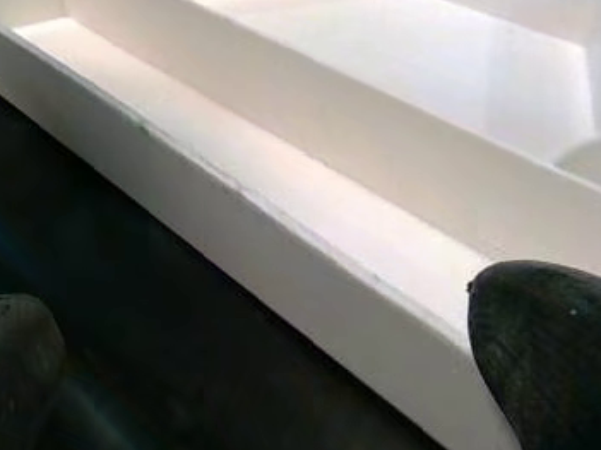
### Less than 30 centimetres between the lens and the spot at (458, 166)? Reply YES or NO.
YES.

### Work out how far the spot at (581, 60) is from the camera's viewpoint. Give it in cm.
About 23 centimetres.

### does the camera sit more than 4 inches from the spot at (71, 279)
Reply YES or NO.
YES.

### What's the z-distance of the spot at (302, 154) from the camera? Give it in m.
About 0.19 metres.

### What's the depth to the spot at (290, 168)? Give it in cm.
About 19 centimetres.

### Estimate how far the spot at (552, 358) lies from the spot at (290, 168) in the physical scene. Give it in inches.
About 4 inches.

